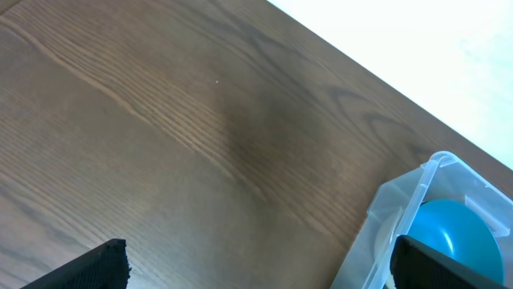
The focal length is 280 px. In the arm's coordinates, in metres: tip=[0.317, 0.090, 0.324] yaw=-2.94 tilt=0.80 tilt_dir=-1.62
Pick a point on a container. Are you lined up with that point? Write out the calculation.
Container: at (444, 179)
Going straight down, the gripper lands at: (195, 243)
Error right in the image ~ 0.348 m
Error up in the image ~ 0.094 m
Image right, in the arm's axes = (cos(yaw), sin(yaw)) = (cos(-2.94), sin(-2.94)) = (-0.980, -0.200)
Image up, in the arm's axes = (-sin(yaw), cos(yaw)) = (0.200, -0.980)
Move = error right * image right + error up * image up = 0.348 * (-0.980, -0.200) + 0.094 * (0.200, -0.980) = (-0.322, -0.162) m
Goal = tip + move = (0.317, 0.090) + (-0.322, -0.162) = (-0.005, -0.072) m
Length of the move = sqrt((-0.322)**2 + (-0.162)**2) = 0.360 m
Lined up (within 0.02 m)? 0.360 >= 0.02, so no
